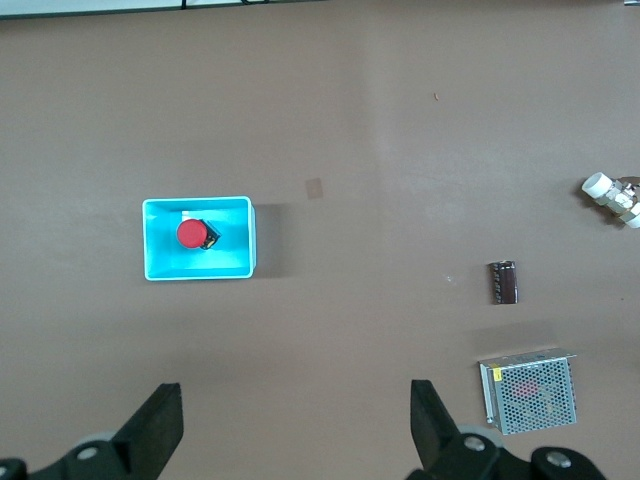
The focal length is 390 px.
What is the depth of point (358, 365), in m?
0.583
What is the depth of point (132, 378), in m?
0.579
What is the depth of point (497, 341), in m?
0.585
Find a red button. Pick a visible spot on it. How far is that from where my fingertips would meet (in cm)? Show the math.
Where the fingertips would meet: pixel (298, 390), depth ≈ 16.4 cm
Red button: pixel (192, 230), depth ≈ 49.8 cm
Ahead = object depth - fingertip depth = 49.8 - 16.4 = 33.4 cm
Right of the fingertips ≈ -15.8 cm
Down from the fingertips ≈ -8.0 cm
Distance = √(ahead² + right² + down²) = √(33.4² + (-15.8)² + (-8.0)²) = 37.8 cm
